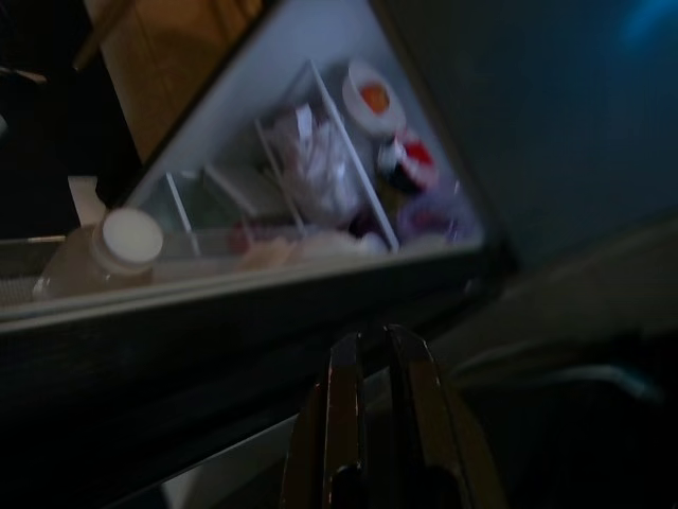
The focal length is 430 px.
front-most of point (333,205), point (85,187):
point (333,205)
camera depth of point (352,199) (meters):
0.74
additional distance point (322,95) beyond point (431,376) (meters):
0.66
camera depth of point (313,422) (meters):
0.08
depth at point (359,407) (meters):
0.08
